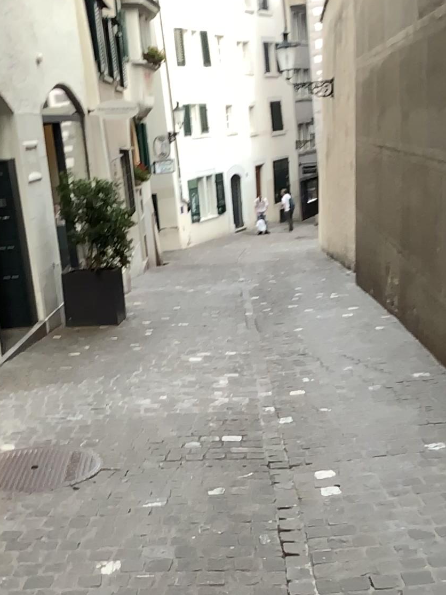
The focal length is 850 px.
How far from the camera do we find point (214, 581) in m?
3.04

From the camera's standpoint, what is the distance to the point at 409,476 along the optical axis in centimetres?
391

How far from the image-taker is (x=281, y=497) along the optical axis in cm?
381

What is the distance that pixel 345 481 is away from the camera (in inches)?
155

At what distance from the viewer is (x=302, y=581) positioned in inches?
119

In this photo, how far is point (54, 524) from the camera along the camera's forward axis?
362 centimetres

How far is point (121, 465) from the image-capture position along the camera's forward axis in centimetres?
436
